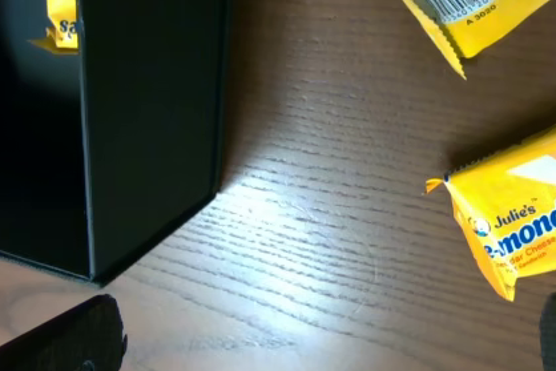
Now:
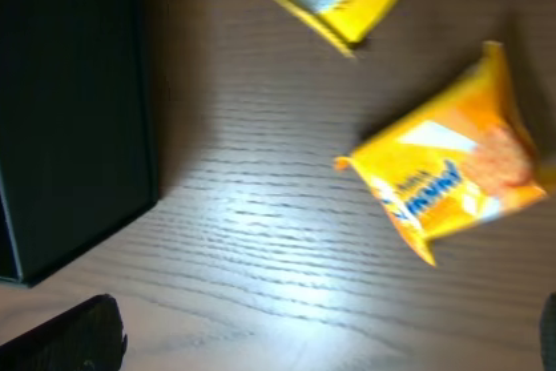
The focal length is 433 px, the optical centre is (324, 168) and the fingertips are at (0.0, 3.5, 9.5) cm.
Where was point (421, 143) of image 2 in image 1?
[531, 177]
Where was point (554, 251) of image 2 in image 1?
out of view
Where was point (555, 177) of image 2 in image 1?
out of view
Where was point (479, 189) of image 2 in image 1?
out of view
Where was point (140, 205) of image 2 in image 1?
[196, 202]
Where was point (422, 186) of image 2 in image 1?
[526, 223]
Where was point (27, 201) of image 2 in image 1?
[108, 194]
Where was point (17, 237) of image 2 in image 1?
[95, 235]
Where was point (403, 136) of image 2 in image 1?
[515, 167]
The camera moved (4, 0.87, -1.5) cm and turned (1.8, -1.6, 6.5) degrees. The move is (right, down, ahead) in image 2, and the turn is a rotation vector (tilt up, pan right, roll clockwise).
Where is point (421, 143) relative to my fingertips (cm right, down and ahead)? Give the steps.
In image 1: (531, 177)
Lens distortion: small
Without the rotation = (531, 177) rotated by (-1.8, 1.6, -6.5) degrees = (547, 166)
Shift in x = 547 − 421 = 126 px
Pixels from centre = 547 − 324 = 223 px
Depth = (focal length × move right − pixels from centre × move ahead) / shift = (433 × 4 − 223 × (-1.5)) / 126 = (1732 − (-334.5)) / 126 = 2066.5 / 126 = 16.4 cm
Right of the camera = (x − centre x) × depth / focal length = (421 − 324) × 16.4 / 433 = 3.7 cm
Down from the camera = (y − centre y) × depth / focal length = (143 − 168) × 16.4 / 433 = -0.9 cm
Offset = (right, down, depth) − fingertips = (3.7, -0.9, 16.4) − (0.0, 3.5, 9.5) = (3.7, -4.4, 6.9) cm
Between the fingers? no
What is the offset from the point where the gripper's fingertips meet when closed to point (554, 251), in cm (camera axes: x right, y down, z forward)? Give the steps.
In image 1: out of view, so can't triangulate
Depth by eye ≈ 18.7 cm
Right of the camera = (x − centre x) × depth / focal length = (554 − 324) × 18.7 / 433 = 9.9 cm
Down from the camera = (y − centre y) × depth / focal length = (251 − 168) × 18.7 / 433 = 3.6 cm
Offset = (right, down, depth) − fingertips = (9.9, 3.6, 18.7) − (0.0, 3.5, 9.5) = (9.9, 0.1, 9.2) cm
Between the fingers? no
